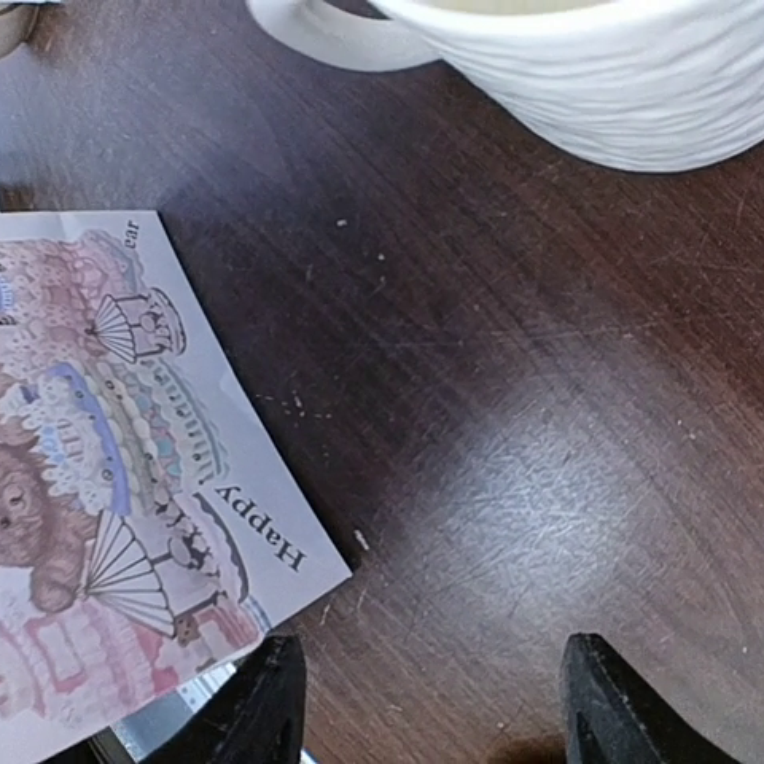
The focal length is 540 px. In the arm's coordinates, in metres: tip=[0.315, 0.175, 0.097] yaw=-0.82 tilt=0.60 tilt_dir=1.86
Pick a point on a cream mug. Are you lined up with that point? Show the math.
Cream mug: pixel (647, 86)
Spot straight below the gripper: (569, 512)
Offset right in the picture ≈ 0.033 m
Offset up in the picture ≈ 0.102 m
Picture right, in the arm's axes = (cos(yaw), sin(yaw)) = (cos(-0.82), sin(-0.82)) = (0.682, -0.731)
Picture up, in the arm's axes = (-sin(yaw), cos(yaw)) = (0.731, 0.682)
Move = offset right · picture right + offset up · picture up = 0.033 · (0.682, -0.731) + 0.102 · (0.731, 0.682) = (0.097, 0.045) m
Target = tip + move = (0.315, 0.175) + (0.097, 0.045) = (0.412, 0.220) m
Distance to move = √(0.097² + 0.045²) = 0.107 m
Lined up (within 0.02 m)? 0.107 ≥ 0.02, so no
